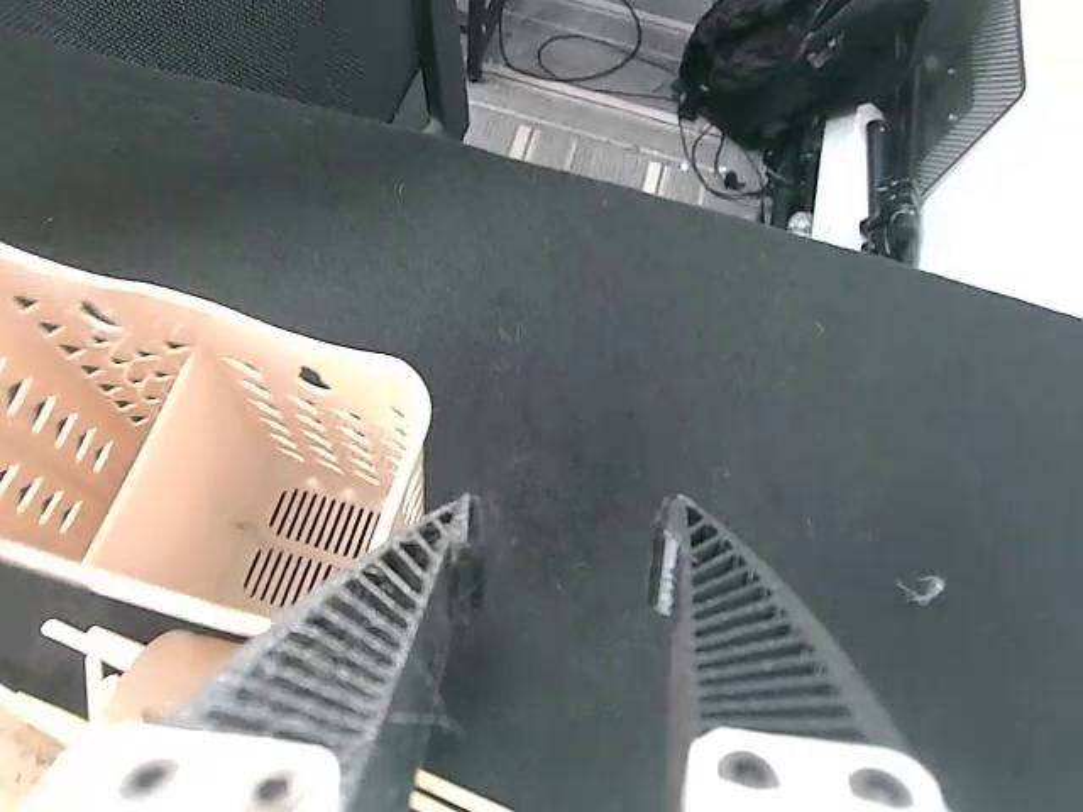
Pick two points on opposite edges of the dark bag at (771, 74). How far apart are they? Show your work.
True span ≈ 28.6 cm
Opposite edges: (681, 74), (906, 74)
Span in pixels = 906 − 681 = 225 px
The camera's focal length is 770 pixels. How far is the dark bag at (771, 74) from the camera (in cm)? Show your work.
Distance = focal length × true span / span in pixels = 770 × 28.6 / 225 = 97.9 cm
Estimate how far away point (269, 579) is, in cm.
33.5
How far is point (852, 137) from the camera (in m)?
0.933
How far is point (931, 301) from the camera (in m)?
0.403
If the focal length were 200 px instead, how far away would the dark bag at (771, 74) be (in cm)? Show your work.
Distance = focal length × true span / span in pixels = 200 × 28.6 / 225 = 25.4 cm
